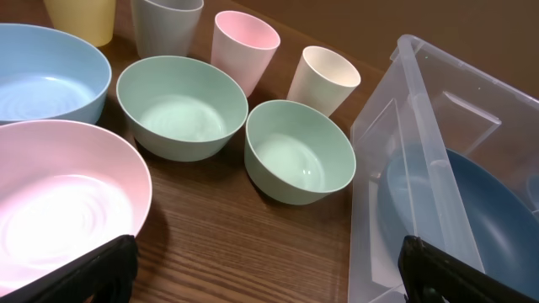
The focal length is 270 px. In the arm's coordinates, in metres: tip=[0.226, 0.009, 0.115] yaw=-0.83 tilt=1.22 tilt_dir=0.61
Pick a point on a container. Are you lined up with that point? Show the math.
Container: pixel (418, 125)
Spot straight below the gripper: below the image
Offset right in the image ≈ 0.115 m
Offset up in the image ≈ 0.109 m
Image right, in the arm's axes = (cos(yaw), sin(yaw)) = (cos(-0.83), sin(-0.83)) = (0.675, -0.738)
Image up, in the arm's axes = (-sin(yaw), cos(yaw)) = (0.738, 0.675)
Move = offset right × image right + offset up × image up = 0.115 × (0.675, -0.738) + 0.109 × (0.738, 0.675) = (0.158, -0.011) m
Target = tip + move = (0.226, 0.009) + (0.158, -0.011) = (0.384, -0.002) m
Distance to move = √(0.158² + (-0.011)²) = 0.158 m
Lined up (within 0.02 m)? 0.158 ≥ 0.02, so no
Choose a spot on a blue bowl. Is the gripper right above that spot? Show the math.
Blue bowl: pixel (55, 68)
Spot straight below the gripper: below the image
Offset right in the image ≈ -0.184 m
Offset up in the image ≈ 0.201 m
Image right, in the arm's axes = (cos(yaw), sin(yaw)) = (cos(-0.83), sin(-0.83)) = (0.675, -0.738)
Image up, in the arm's axes = (-sin(yaw), cos(yaw)) = (0.738, 0.675)
Move = offset right × image right + offset up × image up = -0.184 × (0.675, -0.738) + 0.201 × (0.738, 0.675) = (0.024, 0.271) m
Target = tip + move = (0.226, 0.009) + (0.024, 0.271) = (0.250, 0.280) m
Distance to move = √(0.024² + 0.271²) = 0.272 m
Lined up (within 0.02 m)? 0.272 ≥ 0.02, so no
